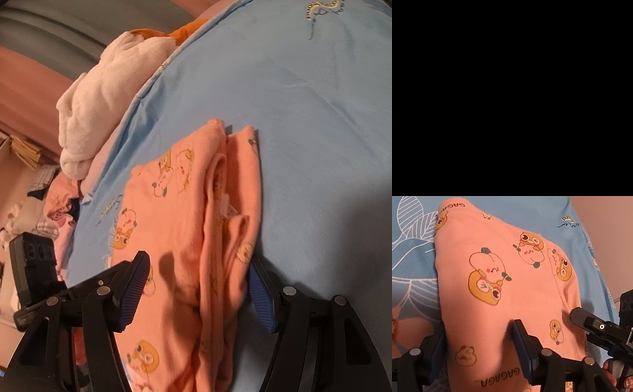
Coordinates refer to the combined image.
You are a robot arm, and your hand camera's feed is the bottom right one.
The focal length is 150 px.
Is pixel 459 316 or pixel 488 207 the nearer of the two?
pixel 459 316

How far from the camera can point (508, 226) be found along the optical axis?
0.160 metres

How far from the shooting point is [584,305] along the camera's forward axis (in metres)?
0.267

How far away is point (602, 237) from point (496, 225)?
925 mm

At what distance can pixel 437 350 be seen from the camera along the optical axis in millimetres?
75

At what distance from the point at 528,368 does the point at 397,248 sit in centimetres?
14.0

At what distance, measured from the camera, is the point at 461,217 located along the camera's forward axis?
12.1 centimetres

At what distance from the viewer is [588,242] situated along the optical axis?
0.487 metres

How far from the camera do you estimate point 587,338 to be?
207mm

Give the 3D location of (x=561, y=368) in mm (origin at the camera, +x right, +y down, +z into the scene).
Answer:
(27, 39, 69)

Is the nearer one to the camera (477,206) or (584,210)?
(477,206)

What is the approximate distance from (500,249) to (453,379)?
0.384ft

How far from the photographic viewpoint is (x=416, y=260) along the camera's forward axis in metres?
0.109

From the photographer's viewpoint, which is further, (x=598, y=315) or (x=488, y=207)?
(x=598, y=315)

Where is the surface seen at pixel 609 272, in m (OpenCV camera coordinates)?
(0.622, -0.122, 0.799)

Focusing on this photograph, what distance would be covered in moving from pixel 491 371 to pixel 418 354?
5.0 centimetres

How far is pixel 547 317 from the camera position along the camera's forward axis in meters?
0.145

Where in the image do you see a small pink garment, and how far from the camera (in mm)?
(495, 285), 117 mm
